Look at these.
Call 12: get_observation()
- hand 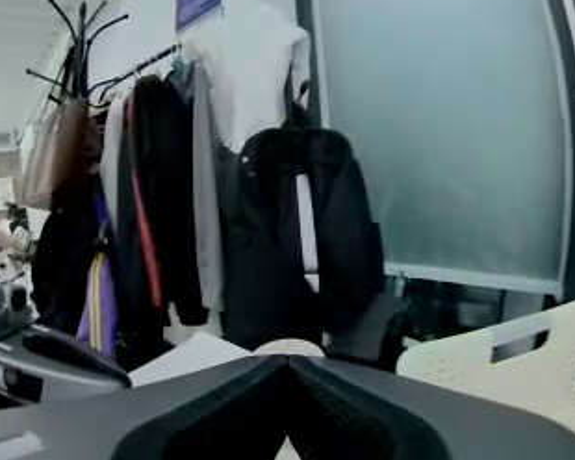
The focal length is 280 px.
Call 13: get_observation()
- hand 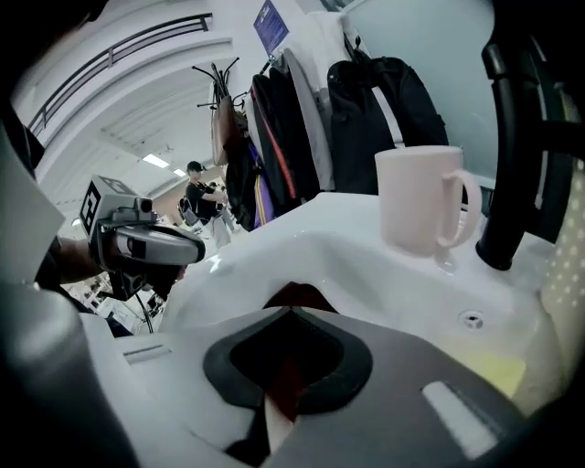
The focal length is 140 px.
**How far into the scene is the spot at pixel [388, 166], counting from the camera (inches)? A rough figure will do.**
4

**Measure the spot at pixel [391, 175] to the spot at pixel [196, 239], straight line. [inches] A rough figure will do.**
8

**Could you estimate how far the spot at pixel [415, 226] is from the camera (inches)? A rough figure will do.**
4

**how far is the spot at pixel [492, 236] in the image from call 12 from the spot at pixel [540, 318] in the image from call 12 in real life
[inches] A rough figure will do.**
31

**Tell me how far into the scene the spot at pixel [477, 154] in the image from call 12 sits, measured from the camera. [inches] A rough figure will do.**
31

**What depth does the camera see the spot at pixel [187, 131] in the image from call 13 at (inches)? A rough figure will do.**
99

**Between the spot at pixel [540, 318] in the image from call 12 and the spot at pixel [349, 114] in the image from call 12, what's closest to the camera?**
spot at pixel [540, 318] in the image from call 12

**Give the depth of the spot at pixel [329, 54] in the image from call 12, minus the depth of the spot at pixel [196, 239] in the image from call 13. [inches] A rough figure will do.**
34

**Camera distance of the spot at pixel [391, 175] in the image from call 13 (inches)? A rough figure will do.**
4

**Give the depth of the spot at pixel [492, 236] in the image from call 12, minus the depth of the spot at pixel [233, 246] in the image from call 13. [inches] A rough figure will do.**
21

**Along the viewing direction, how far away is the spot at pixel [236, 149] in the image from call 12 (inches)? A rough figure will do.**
26

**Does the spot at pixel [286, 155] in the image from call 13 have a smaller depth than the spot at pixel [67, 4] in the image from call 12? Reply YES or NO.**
YES

